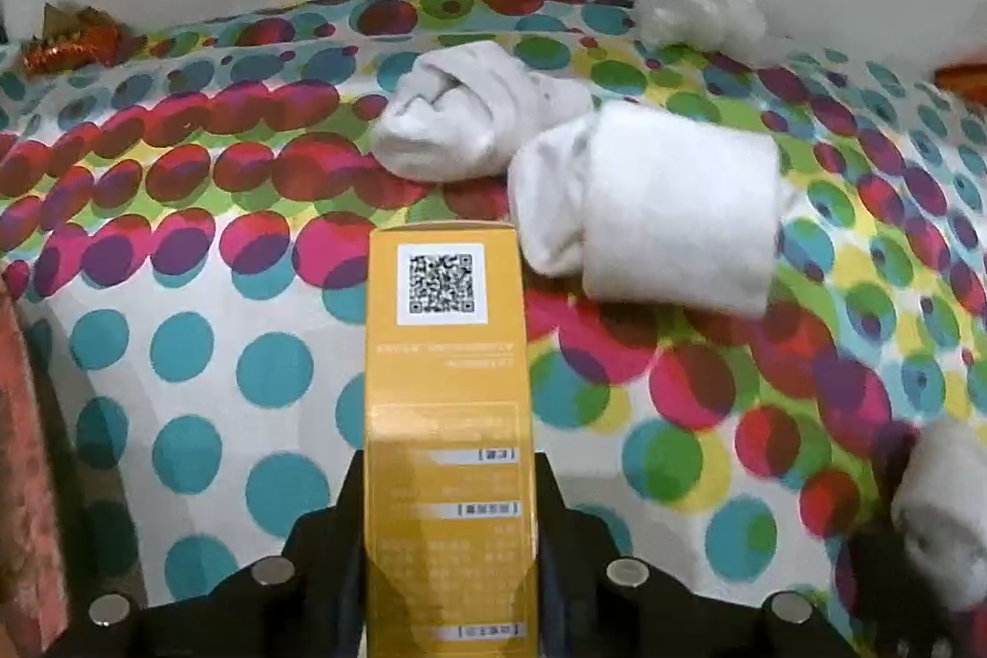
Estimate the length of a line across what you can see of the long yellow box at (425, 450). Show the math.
Actual span ≈ 3.0 cm
Edges: (363, 452), (535, 449)
Span in pixels = √((535 − 363)² + (452 − 449)²) = 172 px
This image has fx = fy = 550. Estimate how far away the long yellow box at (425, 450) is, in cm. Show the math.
Distance from the camera = focal length × actual span ÷ span in pixels = 550 × 3.0 ÷ 172 = 9.6 cm
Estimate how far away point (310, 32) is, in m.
0.23
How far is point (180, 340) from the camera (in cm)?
16.3
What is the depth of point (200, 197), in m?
0.19
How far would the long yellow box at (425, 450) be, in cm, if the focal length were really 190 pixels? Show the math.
Distance from the camera = focal length × actual span ÷ span in pixels = 190 × 3.0 ÷ 172 = 3.3 cm
